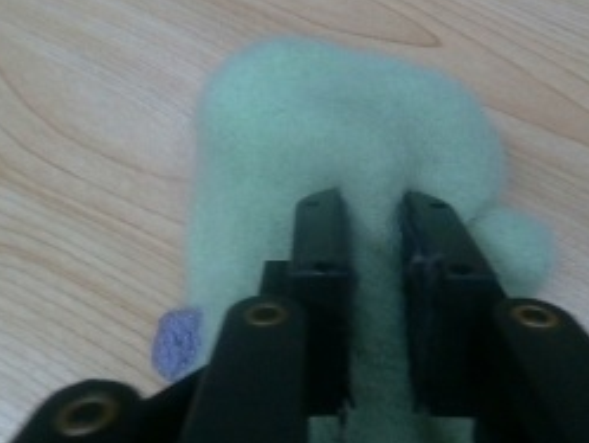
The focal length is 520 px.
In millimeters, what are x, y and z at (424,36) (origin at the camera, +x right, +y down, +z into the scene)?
(37, -52, 143)

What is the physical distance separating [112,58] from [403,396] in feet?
0.386

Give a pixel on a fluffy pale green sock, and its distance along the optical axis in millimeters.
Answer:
[339, 117], 96 millimeters

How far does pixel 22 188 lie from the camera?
13.0 cm

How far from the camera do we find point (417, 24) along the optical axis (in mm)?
144

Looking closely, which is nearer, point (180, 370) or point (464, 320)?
point (464, 320)

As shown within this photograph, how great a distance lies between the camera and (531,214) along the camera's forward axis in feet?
0.395

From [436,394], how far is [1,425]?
0.091 metres

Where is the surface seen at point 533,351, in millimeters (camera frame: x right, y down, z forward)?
(29, 16, 62)

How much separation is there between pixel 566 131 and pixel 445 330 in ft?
0.279

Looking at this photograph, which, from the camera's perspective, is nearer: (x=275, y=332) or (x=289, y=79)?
(x=275, y=332)

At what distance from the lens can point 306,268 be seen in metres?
0.073

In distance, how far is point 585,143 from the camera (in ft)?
0.420

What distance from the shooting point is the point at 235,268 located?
0.310 ft

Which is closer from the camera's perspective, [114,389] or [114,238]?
[114,389]

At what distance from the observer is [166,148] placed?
0.436ft

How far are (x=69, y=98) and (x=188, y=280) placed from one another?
2.46 inches

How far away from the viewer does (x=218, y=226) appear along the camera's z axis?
98 mm
